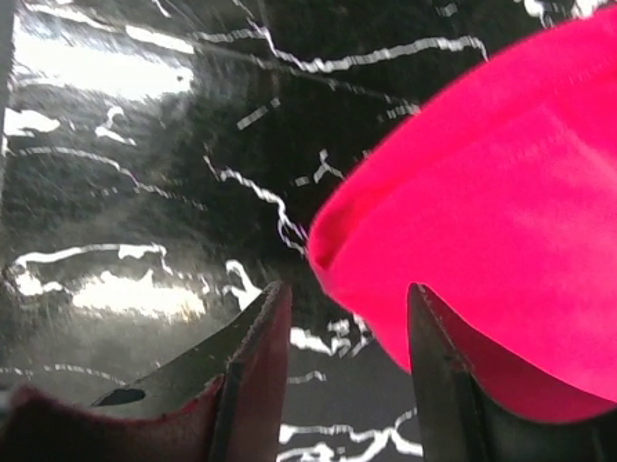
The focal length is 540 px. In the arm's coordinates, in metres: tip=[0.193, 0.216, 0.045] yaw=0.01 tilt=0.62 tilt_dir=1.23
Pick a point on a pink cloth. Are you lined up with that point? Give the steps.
Pink cloth: pixel (588, 193)
Where the gripper would land, going straight down: (326, 261)
Gap right in the picture: about 0.094 m
Gap up in the picture: about 0.017 m
Picture right, in the arm's axes = (cos(yaw), sin(yaw)) = (cos(0.01), sin(0.01)) = (1.000, 0.010)
Picture up, in the arm's axes = (-sin(yaw), cos(yaw)) = (-0.010, 1.000)
Move = gap right * picture right + gap up * picture up = 0.094 * (1.000, 0.010) + 0.017 * (-0.010, 1.000) = (0.094, 0.018) m
New position = tip + move = (0.193, 0.216) + (0.094, 0.018) = (0.287, 0.234) m
Distance to move = sqrt(0.094^2 + 0.018^2) = 0.096 m
Lined up (within 0.02 m)? 0.096 >= 0.02, so no
